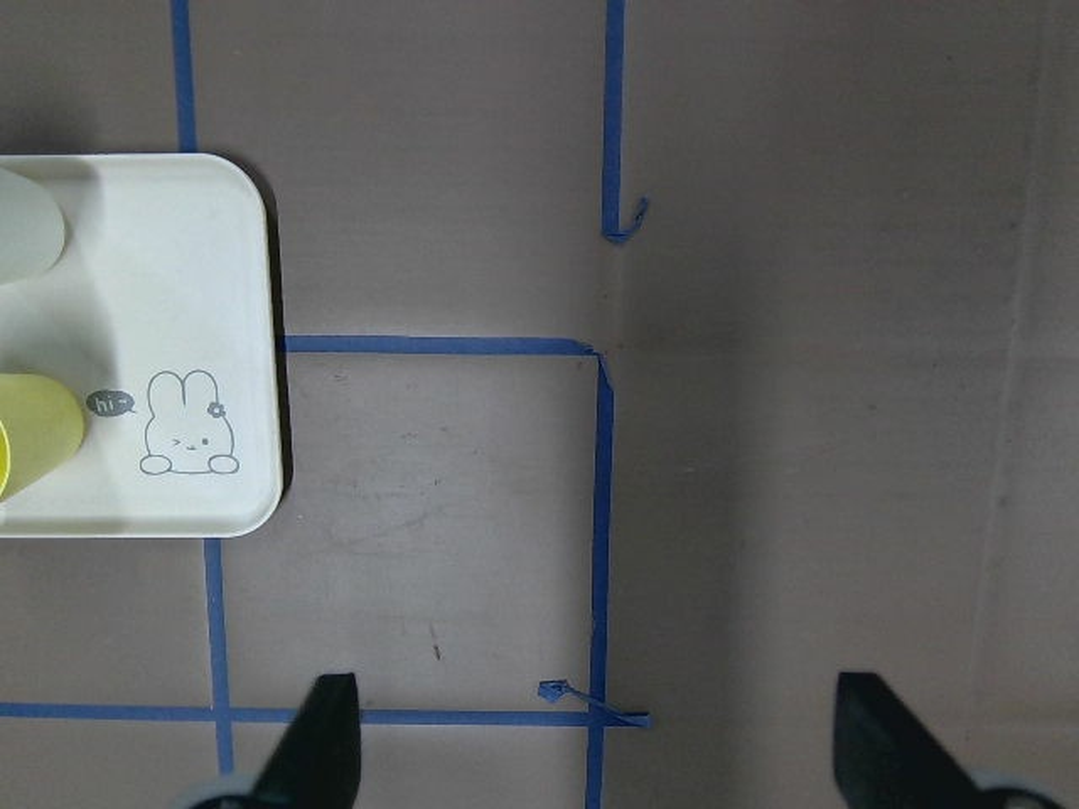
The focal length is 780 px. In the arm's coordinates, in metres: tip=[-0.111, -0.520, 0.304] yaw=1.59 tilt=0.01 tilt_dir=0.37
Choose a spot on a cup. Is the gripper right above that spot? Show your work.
Cup: at (42, 425)
Where the gripper would land: (566, 439)
Gap right in the picture ≈ -0.282 m
Gap up in the picture ≈ 0.022 m
Picture right, in the arm's axes = (cos(yaw), sin(yaw)) = (cos(1.59), sin(1.59)) = (-0.019, 1.000)
Picture up, in the arm's axes = (-sin(yaw), cos(yaw)) = (-1.000, -0.019)
Move = gap right × picture right + gap up × picture up = -0.282 × (-0.019, 1.000) + 0.022 × (-1.000, -0.019) = (-0.017, -0.282) m
Goal = tip + move = (-0.111, -0.520) + (-0.017, -0.282) = (-0.128, -0.802) m
Length of the move = √((-0.017)² + (-0.282)²) = 0.283 m
Lined up (within 0.02 m)? 0.283 ≥ 0.02, so no
